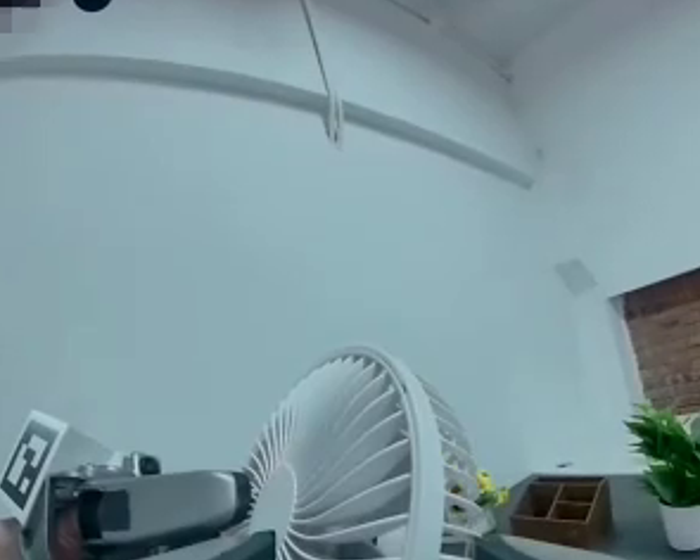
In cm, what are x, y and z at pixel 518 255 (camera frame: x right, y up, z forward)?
(77.9, 13.8, 158.9)

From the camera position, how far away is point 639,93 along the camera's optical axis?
1.572 m

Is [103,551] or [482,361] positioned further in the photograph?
[482,361]

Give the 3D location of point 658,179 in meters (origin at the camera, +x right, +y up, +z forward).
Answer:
(1.550, 0.601, 1.502)

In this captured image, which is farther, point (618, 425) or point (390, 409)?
point (618, 425)

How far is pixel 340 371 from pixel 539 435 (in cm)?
144.9

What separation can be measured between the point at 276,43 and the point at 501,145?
1.202 metres

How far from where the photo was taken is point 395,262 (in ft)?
3.745

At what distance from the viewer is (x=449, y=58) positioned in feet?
6.212

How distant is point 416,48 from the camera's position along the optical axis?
5.647ft

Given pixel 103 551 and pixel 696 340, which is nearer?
pixel 103 551

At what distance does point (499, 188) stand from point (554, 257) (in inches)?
19.35

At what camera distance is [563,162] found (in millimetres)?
1926

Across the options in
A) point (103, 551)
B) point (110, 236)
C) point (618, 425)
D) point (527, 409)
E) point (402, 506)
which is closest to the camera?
point (402, 506)

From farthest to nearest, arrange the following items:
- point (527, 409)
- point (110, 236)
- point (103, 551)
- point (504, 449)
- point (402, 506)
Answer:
1. point (527, 409)
2. point (504, 449)
3. point (110, 236)
4. point (103, 551)
5. point (402, 506)

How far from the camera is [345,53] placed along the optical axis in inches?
53.93

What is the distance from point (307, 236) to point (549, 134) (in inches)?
72.07

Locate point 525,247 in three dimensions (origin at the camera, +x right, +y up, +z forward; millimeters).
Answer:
(849, 181, 1657)

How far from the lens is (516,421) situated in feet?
3.866

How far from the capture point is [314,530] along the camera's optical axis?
111 mm

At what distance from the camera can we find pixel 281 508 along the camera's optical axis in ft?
0.412

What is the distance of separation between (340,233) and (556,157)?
5.414 ft

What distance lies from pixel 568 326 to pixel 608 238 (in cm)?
55.2
